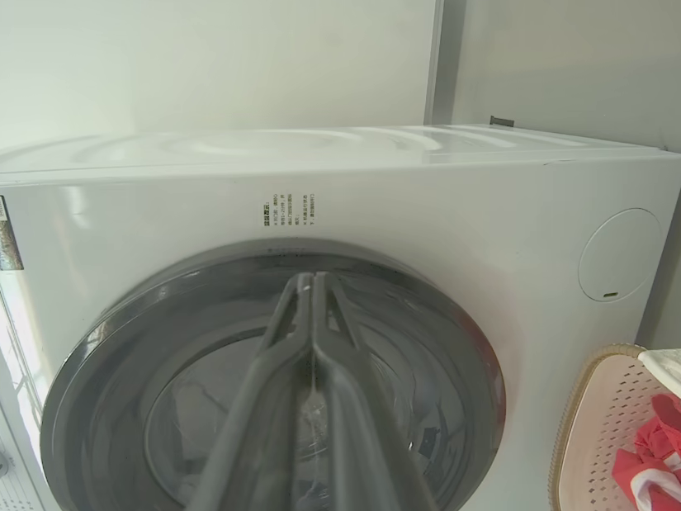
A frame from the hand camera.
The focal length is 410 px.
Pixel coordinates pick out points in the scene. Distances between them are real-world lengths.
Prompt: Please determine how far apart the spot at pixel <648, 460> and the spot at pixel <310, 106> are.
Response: 0.884m

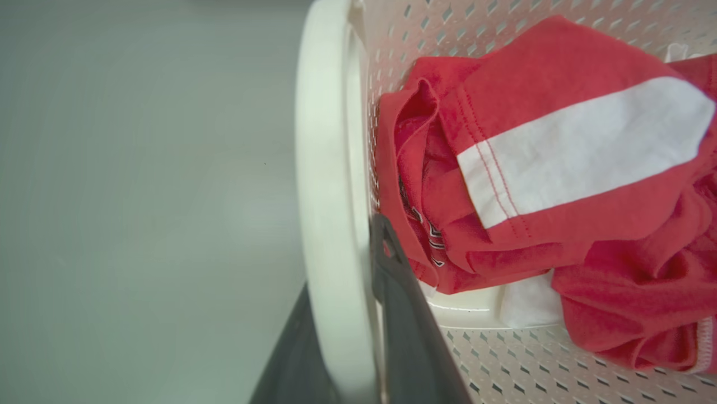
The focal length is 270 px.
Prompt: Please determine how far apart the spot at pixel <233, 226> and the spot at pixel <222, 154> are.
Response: 0.060m

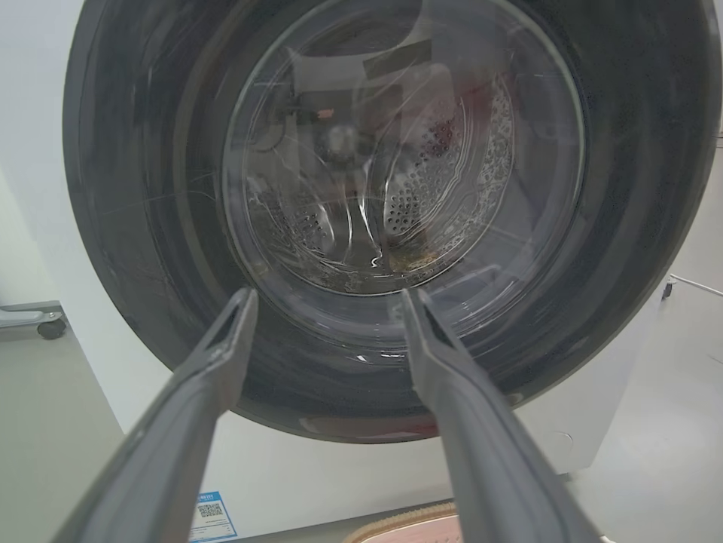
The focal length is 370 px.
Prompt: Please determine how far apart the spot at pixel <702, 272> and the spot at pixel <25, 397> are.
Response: 1.919m

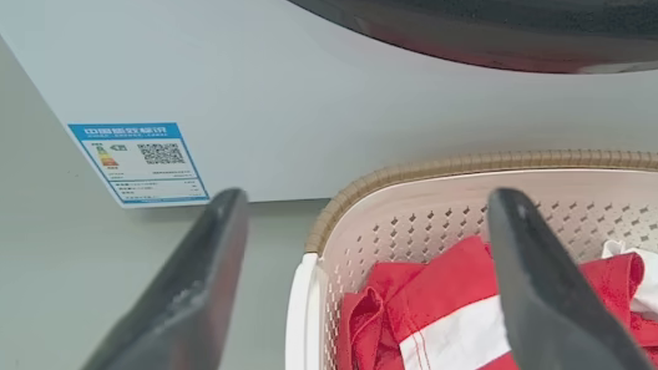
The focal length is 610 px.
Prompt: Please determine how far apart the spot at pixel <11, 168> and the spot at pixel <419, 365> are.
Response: 0.410m

